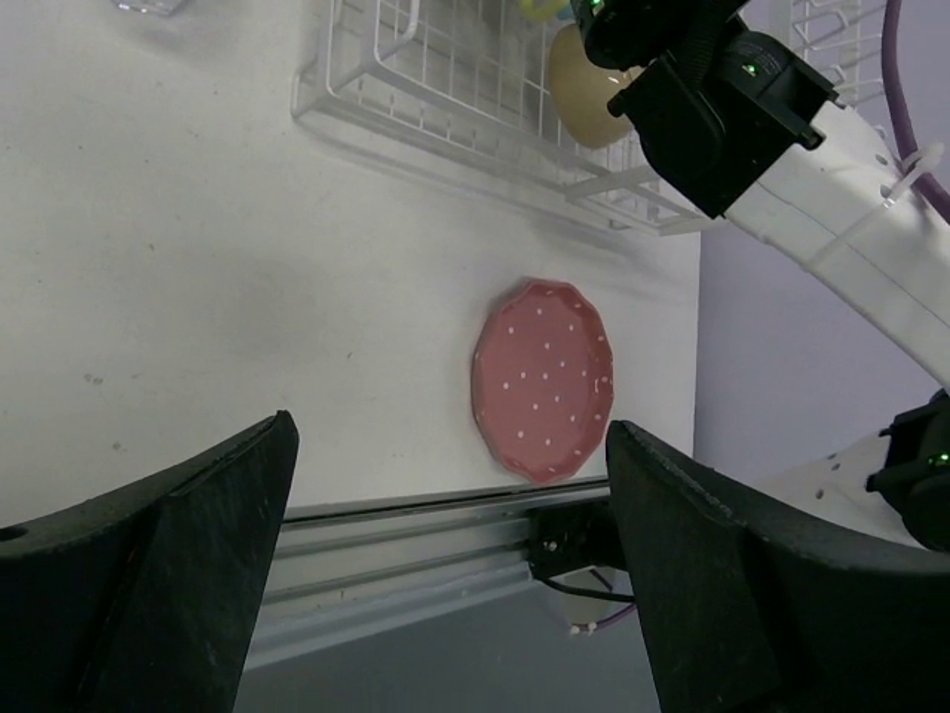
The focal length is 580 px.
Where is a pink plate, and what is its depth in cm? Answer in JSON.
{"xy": [542, 370], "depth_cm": 56.8}
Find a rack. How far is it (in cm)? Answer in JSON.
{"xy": [440, 75], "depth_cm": 49.2}
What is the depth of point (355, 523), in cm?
43.5
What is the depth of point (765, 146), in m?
0.259
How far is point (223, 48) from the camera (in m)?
0.371
